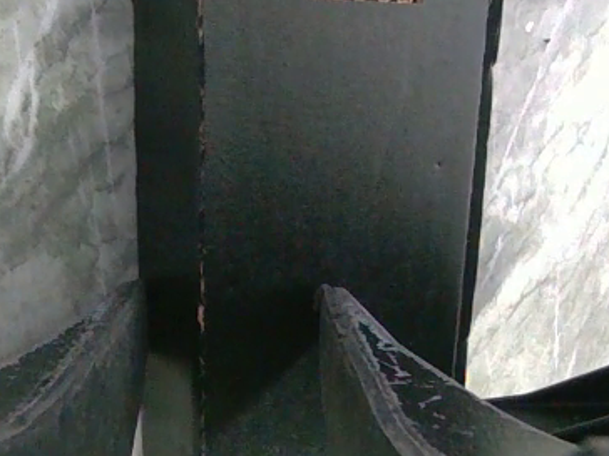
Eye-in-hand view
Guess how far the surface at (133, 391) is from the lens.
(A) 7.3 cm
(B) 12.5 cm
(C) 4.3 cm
B
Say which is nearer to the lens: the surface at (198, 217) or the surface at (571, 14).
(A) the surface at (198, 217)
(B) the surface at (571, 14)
A
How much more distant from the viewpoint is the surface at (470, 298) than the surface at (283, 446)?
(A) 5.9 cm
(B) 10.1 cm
A
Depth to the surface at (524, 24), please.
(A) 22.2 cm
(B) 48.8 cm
A
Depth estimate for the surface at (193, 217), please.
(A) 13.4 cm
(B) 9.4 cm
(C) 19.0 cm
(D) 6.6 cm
A
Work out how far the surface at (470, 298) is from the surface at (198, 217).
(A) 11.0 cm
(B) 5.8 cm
A
